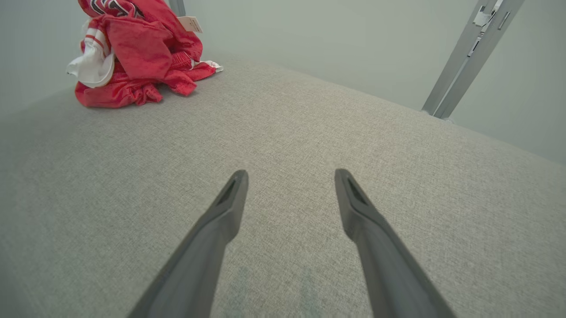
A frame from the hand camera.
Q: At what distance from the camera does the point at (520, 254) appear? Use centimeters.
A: 18.1 cm
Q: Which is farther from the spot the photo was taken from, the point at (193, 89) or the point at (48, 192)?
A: the point at (193, 89)
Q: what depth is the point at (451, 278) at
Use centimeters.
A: 16.6 cm
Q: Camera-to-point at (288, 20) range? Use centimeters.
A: 68.2 cm
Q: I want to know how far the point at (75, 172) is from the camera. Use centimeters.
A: 23.4 cm
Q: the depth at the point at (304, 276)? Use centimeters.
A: 16.6 cm
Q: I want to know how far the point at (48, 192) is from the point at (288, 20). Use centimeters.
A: 71.3 cm
